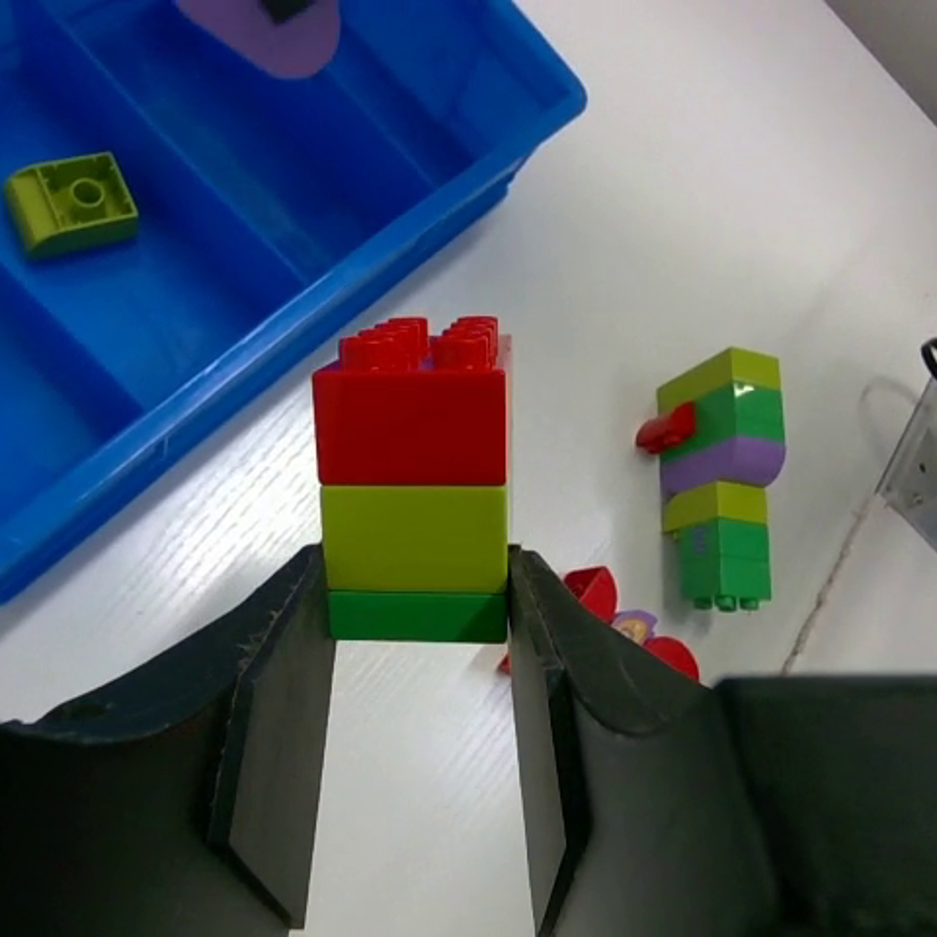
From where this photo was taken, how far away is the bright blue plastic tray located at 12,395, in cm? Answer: 31.4 centimetres
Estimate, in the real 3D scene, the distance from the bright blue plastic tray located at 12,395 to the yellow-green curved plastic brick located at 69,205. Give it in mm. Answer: 85 millimetres
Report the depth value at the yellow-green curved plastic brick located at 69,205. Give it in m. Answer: 0.326 metres
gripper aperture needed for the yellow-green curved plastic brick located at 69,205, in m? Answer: 0.047 metres
